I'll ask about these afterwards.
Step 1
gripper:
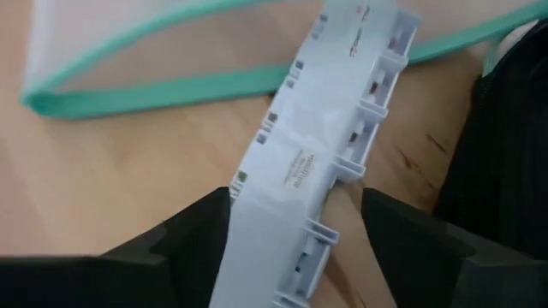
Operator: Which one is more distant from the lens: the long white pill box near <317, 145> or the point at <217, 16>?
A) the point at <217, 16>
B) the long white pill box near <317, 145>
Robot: A
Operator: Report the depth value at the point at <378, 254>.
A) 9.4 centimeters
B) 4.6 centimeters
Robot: A
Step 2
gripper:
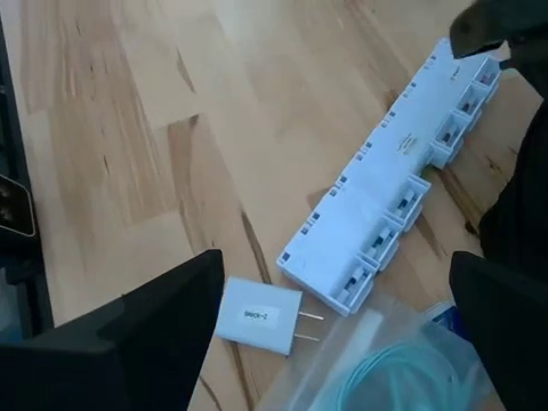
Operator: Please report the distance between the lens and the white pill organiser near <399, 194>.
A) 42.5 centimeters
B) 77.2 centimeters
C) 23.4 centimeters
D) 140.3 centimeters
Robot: C
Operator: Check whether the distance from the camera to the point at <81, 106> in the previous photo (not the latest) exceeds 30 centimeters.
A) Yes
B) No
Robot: B
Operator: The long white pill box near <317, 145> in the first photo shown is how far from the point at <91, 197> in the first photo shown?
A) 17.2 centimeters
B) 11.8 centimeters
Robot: B
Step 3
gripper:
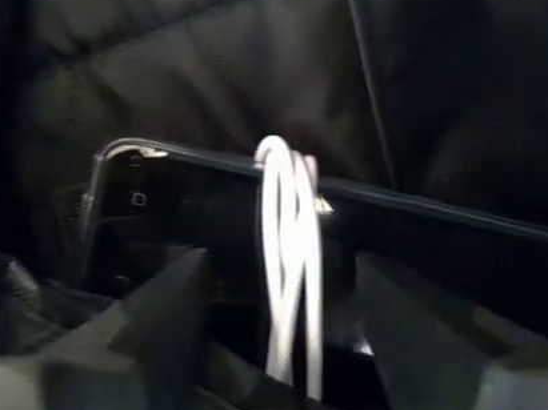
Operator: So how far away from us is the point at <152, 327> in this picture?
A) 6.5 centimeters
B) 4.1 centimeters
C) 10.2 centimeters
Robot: A
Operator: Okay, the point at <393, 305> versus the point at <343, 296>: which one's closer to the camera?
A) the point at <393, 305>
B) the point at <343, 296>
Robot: A
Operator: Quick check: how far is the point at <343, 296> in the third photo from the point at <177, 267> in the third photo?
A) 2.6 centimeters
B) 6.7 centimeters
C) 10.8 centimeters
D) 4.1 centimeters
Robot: D
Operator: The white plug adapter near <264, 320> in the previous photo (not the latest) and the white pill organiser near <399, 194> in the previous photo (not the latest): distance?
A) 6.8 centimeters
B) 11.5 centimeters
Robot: B
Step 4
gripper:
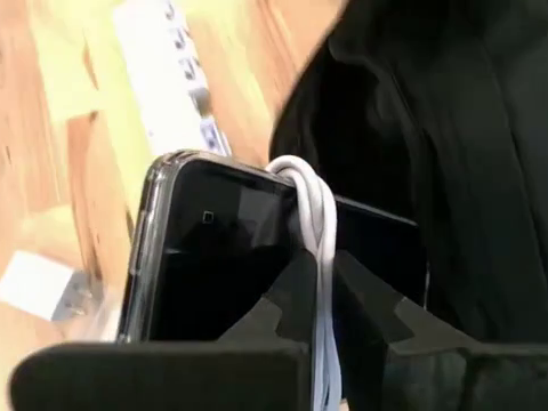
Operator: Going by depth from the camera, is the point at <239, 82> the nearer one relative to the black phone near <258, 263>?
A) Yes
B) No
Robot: B
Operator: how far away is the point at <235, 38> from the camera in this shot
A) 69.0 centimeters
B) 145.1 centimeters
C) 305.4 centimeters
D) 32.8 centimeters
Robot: D
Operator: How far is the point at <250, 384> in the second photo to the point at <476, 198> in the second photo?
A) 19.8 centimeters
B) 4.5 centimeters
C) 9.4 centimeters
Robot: A
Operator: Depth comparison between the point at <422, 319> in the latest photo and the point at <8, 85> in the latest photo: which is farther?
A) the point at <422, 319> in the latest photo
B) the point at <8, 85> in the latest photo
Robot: B
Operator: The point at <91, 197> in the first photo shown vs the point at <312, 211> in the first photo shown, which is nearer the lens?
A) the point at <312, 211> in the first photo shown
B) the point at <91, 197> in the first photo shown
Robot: A
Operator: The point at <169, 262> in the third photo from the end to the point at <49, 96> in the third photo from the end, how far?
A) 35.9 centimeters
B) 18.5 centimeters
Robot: B
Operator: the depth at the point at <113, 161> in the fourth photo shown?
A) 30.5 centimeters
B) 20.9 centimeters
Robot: A
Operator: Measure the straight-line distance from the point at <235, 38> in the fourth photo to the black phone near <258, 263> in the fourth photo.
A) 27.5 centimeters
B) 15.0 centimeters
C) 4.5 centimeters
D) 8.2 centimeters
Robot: A
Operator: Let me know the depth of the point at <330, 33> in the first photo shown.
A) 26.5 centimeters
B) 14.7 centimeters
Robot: B
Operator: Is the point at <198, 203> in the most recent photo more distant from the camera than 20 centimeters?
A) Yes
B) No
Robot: B
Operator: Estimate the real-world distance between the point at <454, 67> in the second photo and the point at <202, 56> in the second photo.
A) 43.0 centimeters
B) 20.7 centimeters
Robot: B
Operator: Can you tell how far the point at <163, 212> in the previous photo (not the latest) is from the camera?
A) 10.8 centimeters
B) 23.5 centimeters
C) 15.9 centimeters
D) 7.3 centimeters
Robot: A
